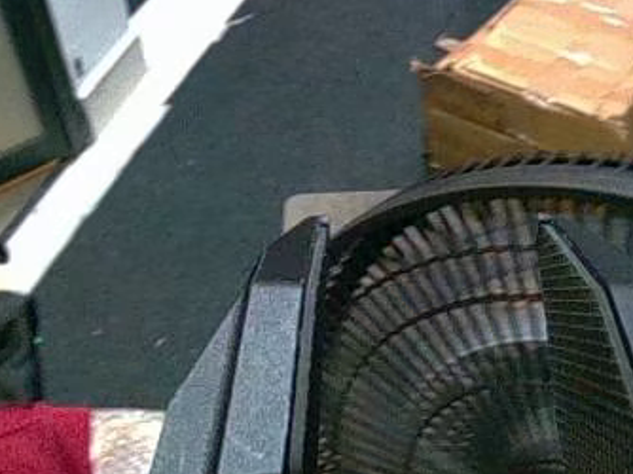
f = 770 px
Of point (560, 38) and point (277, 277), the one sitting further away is point (560, 38).
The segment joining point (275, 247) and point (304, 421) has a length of 3 centimetres.
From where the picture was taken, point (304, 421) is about 7 centimetres away.
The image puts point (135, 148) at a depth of 124 centimetres.
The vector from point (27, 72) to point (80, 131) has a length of 14 centimetres.
